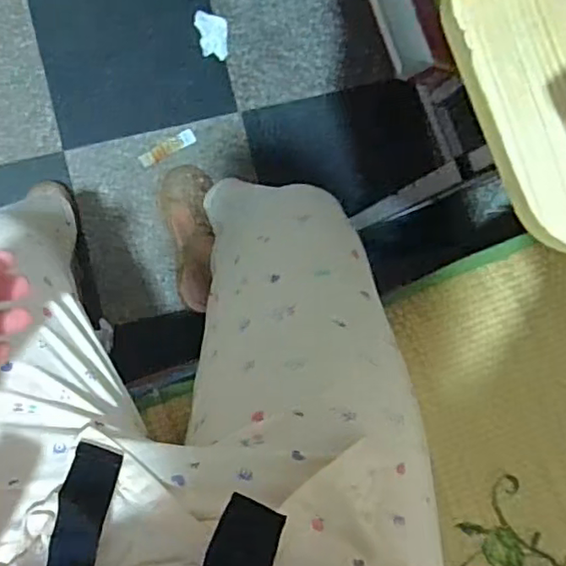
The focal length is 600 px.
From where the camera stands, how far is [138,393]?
52.5cm

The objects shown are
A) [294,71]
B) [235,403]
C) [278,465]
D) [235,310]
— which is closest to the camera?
[278,465]

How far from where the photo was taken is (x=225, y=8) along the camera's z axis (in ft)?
3.422

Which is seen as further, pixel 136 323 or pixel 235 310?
pixel 136 323

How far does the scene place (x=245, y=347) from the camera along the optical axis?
476 mm

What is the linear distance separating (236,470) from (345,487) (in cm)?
7.2

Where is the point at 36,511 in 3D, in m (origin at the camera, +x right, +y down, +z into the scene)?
(-0.161, 0.150, 0.369)

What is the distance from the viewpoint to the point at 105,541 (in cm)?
34.4

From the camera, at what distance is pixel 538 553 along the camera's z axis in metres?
0.572

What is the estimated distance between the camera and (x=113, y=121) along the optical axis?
98.5cm

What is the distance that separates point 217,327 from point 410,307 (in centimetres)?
18.1

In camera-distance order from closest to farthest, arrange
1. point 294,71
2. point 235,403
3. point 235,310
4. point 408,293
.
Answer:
point 235,403, point 235,310, point 408,293, point 294,71

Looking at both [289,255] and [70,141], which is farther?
[70,141]

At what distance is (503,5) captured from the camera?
405mm

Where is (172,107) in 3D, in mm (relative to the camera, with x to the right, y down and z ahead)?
(-190, -296, 1011)

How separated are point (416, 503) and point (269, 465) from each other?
10.7 cm

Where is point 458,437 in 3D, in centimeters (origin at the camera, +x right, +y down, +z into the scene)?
(14.6, 13.5, 56.9)

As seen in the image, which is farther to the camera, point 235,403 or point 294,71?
point 294,71

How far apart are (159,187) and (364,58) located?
0.409 metres

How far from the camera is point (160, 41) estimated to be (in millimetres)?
1019

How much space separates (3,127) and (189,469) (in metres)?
0.770

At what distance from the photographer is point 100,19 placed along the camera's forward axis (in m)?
1.001

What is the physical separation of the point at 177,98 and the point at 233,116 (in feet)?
0.325
